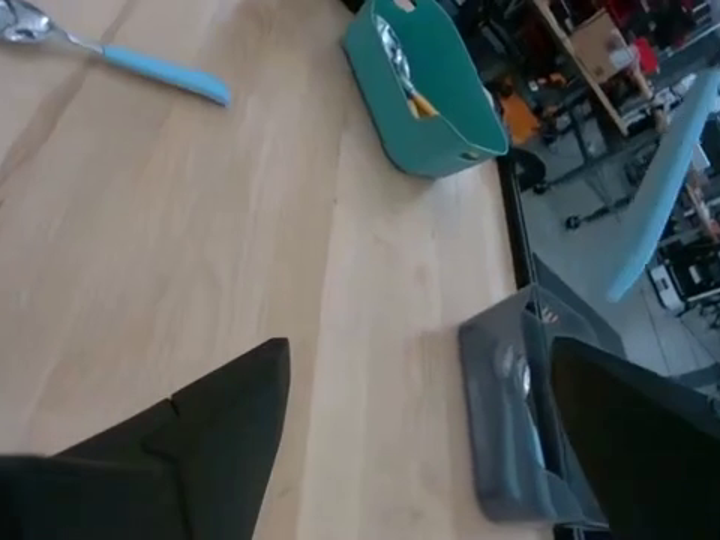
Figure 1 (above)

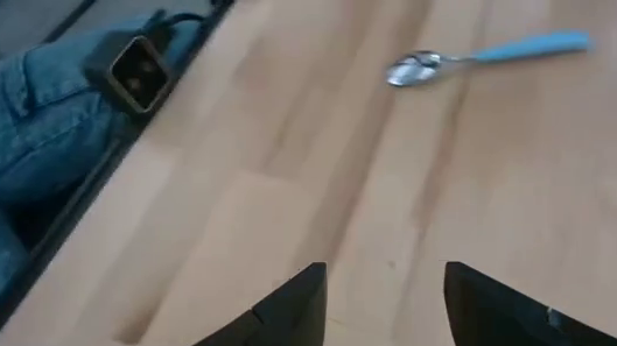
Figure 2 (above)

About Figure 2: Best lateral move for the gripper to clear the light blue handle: left.
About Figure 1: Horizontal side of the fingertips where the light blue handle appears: left
